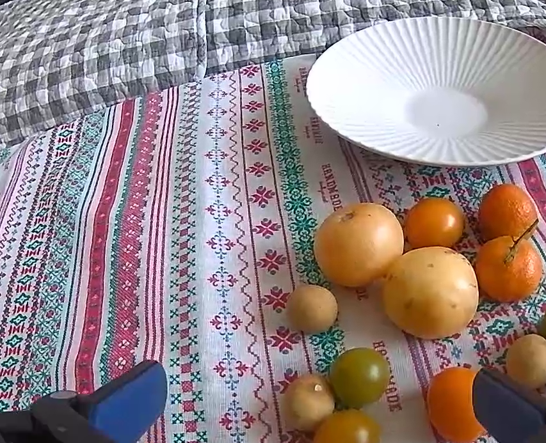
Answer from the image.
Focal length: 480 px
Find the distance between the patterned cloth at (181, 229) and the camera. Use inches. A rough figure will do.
13 in
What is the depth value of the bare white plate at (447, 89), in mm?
375 mm
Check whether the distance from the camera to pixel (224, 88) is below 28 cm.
no
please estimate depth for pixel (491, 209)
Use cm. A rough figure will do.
26 cm
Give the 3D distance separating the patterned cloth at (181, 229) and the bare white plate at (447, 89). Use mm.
245 mm
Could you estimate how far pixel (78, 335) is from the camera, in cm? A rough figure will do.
29 cm
